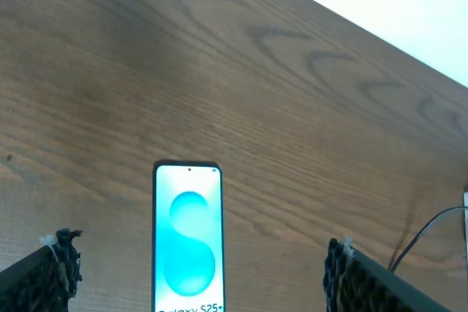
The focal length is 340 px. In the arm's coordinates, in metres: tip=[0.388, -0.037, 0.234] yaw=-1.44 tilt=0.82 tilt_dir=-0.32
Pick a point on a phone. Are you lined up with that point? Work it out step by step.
Phone: pixel (188, 236)
Where the gripper would land if it went straight down: (89, 240)
Gap right in the image: about 0.094 m
Gap up in the image: about 0.006 m
Image right, in the arm's axes = (cos(yaw), sin(yaw)) = (cos(-1.44), sin(-1.44)) = (0.130, -0.991)
Image up, in the arm's axes = (-sin(yaw), cos(yaw)) = (0.991, 0.130)
Move = gap right * image right + gap up * image up = 0.094 * (0.130, -0.991) + 0.006 * (0.991, 0.130) = (0.018, -0.092) m
Goal = tip + move = (0.388, -0.037) + (0.018, -0.092) = (0.406, -0.129) m
Length of the move = sqrt(0.018^2 + (-0.092)^2) = 0.094 m
Lined up (within 0.02 m)? 0.094 >= 0.02, so no
